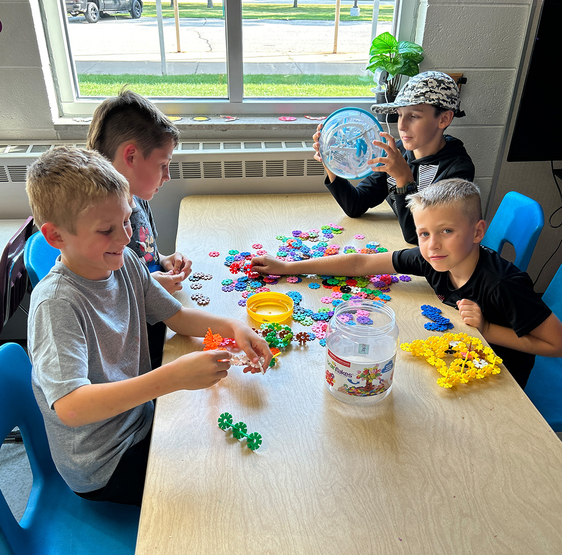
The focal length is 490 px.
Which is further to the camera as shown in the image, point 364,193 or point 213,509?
point 364,193

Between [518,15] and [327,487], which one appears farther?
[518,15]

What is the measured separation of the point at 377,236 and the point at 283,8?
4.77 feet

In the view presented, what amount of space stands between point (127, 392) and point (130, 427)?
0.23m

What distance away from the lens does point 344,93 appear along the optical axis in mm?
2736

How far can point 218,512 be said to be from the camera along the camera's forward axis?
787 millimetres

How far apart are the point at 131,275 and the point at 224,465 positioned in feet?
1.85

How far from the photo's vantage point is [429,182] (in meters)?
1.94

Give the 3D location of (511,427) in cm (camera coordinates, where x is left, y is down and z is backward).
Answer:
(-46, 30, -96)

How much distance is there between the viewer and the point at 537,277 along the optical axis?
2.93m

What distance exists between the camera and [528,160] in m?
2.31

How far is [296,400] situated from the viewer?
1023 millimetres

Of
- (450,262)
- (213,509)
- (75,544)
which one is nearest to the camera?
(213,509)

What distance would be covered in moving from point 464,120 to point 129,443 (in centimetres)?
221

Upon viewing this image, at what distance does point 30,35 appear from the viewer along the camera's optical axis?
2.21 meters

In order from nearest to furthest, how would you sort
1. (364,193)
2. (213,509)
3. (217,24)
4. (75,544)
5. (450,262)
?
1. (213,509)
2. (75,544)
3. (450,262)
4. (364,193)
5. (217,24)

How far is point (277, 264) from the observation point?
60.2 inches

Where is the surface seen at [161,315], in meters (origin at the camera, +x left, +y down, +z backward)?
(0.31, 0.10, -1.26)

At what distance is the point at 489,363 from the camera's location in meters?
1.13

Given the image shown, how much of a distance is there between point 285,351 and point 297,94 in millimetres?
1946

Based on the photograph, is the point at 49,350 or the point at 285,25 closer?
the point at 49,350

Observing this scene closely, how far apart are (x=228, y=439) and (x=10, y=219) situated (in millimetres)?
1920

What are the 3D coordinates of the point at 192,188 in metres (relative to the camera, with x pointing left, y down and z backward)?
(0.43, -0.43, -2.36)
